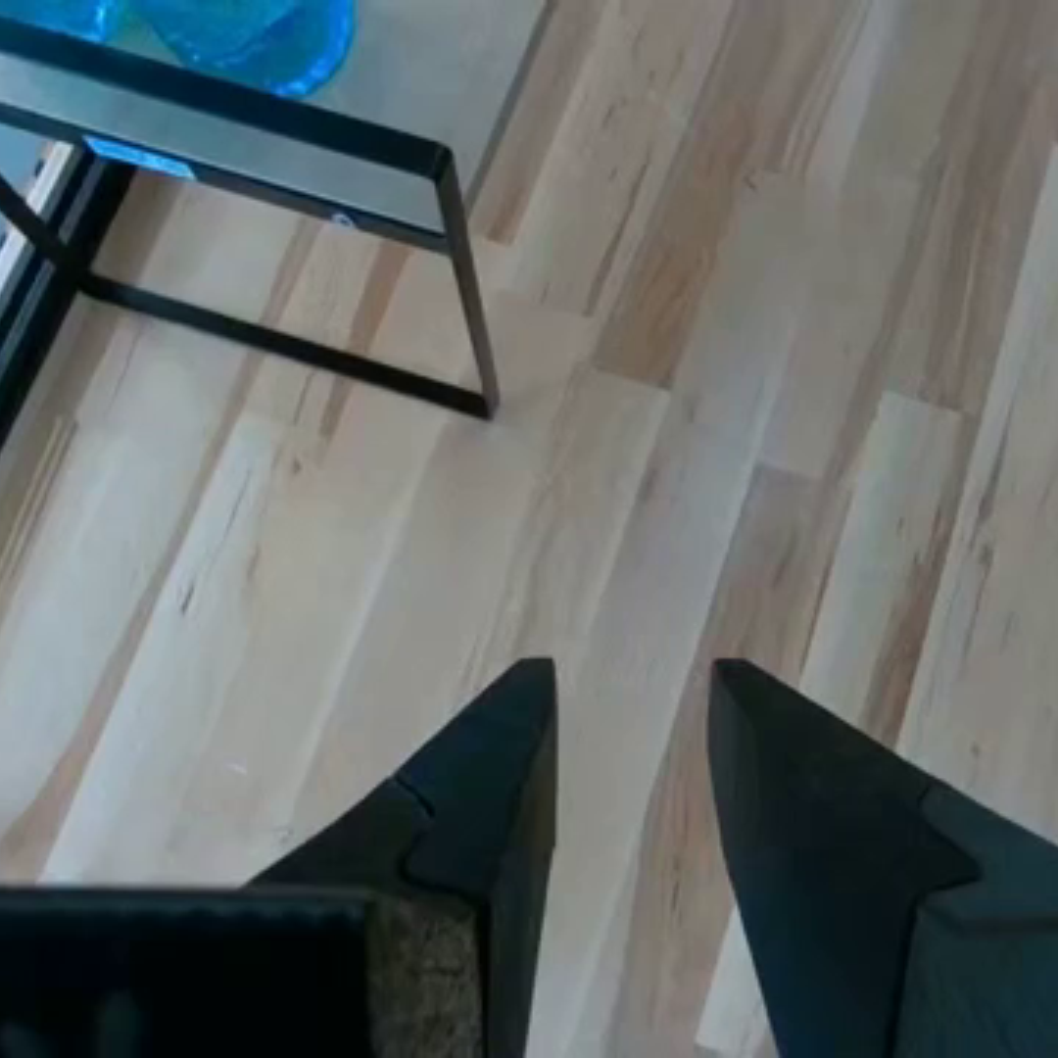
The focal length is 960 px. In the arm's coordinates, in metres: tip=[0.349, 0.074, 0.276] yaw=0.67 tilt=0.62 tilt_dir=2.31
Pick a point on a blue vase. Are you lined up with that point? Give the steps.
Blue vase: at (268, 45)
Spot straight below the gripper: (623, 774)
Gap right in the image ≈ -0.097 m
Gap up in the image ≈ 0.194 m
Image right, in the arm's axes = (cos(yaw), sin(yaw)) = (cos(0.67), sin(0.67)) = (0.784, 0.621)
Image up, in the arm's axes = (-sin(yaw), cos(yaw)) = (-0.621, 0.784)
Move = gap right · image right + gap up · image up = -0.097 · (0.784, 0.621) + 0.194 · (-0.621, 0.784) = (-0.197, 0.092) m
New position = tip + move = (0.349, 0.074) + (-0.197, 0.092) = (0.152, 0.166) m
Length of the move = √((-0.197)² + 0.092²) = 0.217 m
Lined up (within 0.02 m)? 0.217 ≥ 0.02, so no
